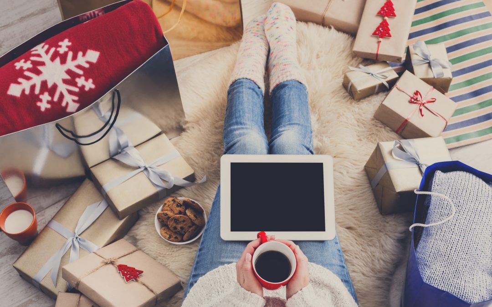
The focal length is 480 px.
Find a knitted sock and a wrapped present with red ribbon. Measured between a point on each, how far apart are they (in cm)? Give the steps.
Knitted sock: pixel (252, 53), depth ≈ 134.5 cm
Wrapped present with red ribbon: pixel (415, 108), depth ≈ 124.5 cm
Difference in the image plane ≈ 45.6 cm
Depth difference = 134.5 - 124.5 = 10.0 cm
Straight-line distance = sqrt(difference in the image plane^2 + depth difference^2) = sqrt(45.6^2 + 10.0^2) = 46.7 cm
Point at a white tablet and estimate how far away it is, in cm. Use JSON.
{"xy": [276, 197], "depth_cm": 102.5}
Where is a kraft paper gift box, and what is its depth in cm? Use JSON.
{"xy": [68, 226], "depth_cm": 116.2}
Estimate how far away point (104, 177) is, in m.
1.18
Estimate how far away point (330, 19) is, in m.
1.42
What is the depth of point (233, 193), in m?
1.03
